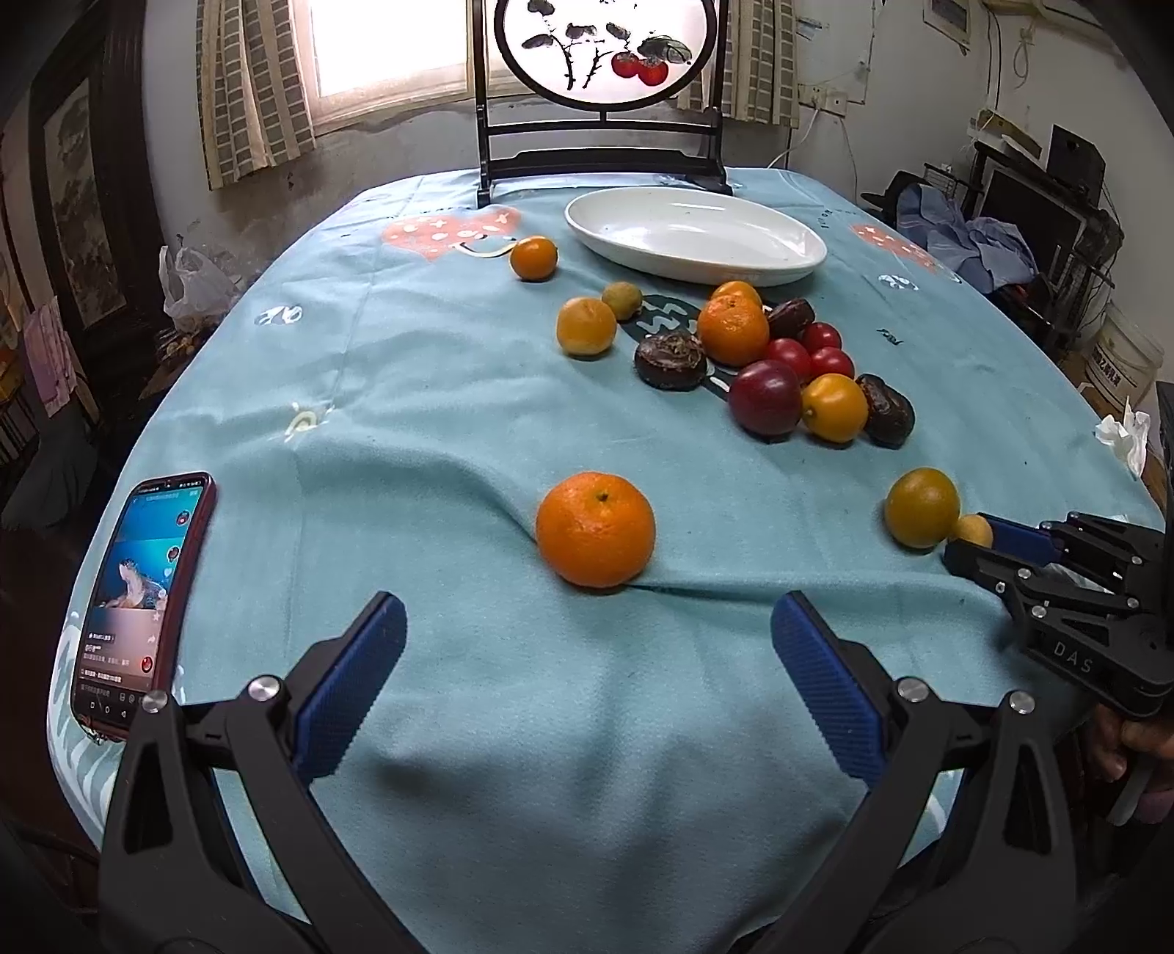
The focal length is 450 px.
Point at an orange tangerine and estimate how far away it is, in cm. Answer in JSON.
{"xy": [596, 531], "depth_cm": 15.2}
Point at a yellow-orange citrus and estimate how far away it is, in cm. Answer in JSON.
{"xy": [922, 507], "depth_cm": 16.0}
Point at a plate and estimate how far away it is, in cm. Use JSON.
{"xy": [693, 233], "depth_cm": 42.1}
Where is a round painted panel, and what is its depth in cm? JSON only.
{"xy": [599, 95], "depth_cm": 47.7}
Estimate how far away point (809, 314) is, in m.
0.27
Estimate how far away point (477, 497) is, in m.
0.19
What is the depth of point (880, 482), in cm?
20.3
